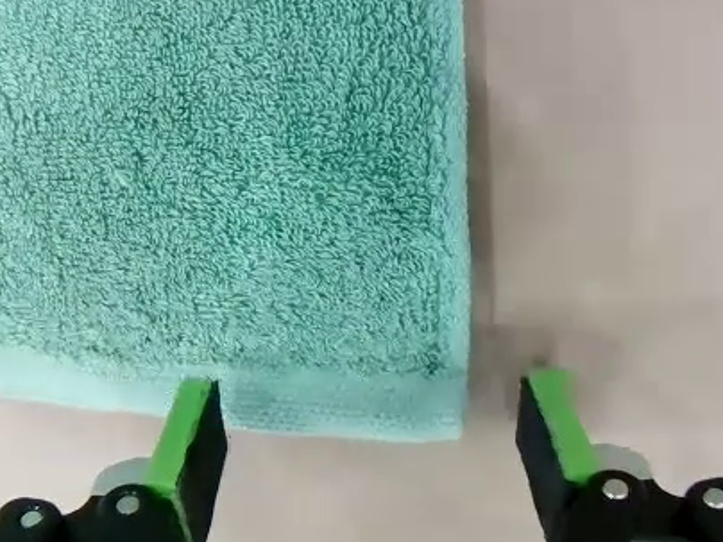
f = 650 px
<question>Is the tan table seen at (x=695, y=50) nearer the camera than pixel (x=271, y=278) is?</question>
<answer>Yep.</answer>
<question>i need the depth for pixel (x=525, y=533)
Use cm.</question>
<answer>Roughly 17.3cm.</answer>
<question>What's the depth of pixel (x=636, y=228) in this frame (cm)?</question>
<answer>Roughly 13.0cm.</answer>
<question>What's the camera depth reading for pixel (x=405, y=471) (cm)?</question>
<answer>Roughly 16.9cm.</answer>
<question>Is it more than 30cm from the camera to pixel (x=185, y=25)?</question>
<answer>Nope.</answer>
